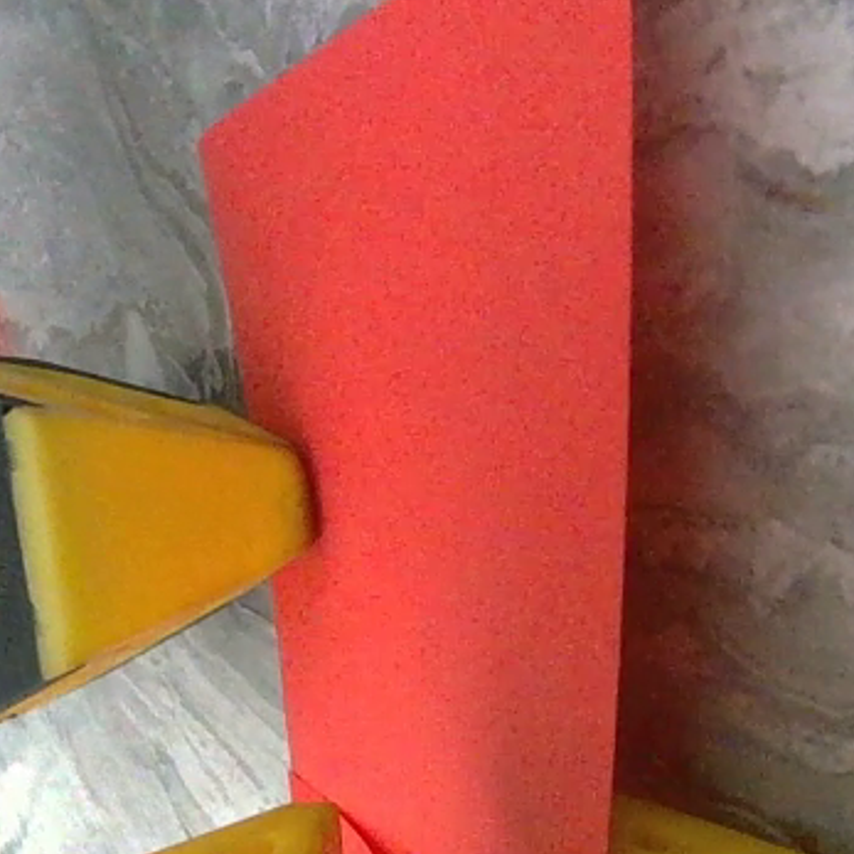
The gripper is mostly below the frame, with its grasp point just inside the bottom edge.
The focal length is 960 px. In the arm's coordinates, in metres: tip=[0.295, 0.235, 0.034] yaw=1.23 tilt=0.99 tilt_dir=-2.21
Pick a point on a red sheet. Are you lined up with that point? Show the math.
Red sheet: at (422, 195)
Going straight down, the gripper lands at: (541, 806)
Error right in the picture: about -0.019 m
Error up in the picture: about 0.062 m
Picture right, in the arm's axes = (cos(yaw), sin(yaw)) = (cos(1.23), sin(1.23)) = (0.334, 0.942)
Picture up, in the arm's axes = (-sin(yaw), cos(yaw)) = (-0.942, 0.334)
Move = error right * picture right + error up * picture up = -0.019 * (0.334, 0.942) + 0.062 * (-0.942, 0.334) = (-0.065, 0.003) m
New position = tip + move = (0.295, 0.235) + (-0.065, 0.003) = (0.230, 0.238) m
Length of the move = sqrt((-0.065)^2 + 0.003^2) = 0.065 m
Lined up (within 0.02 m)? 0.065 >= 0.02, so no
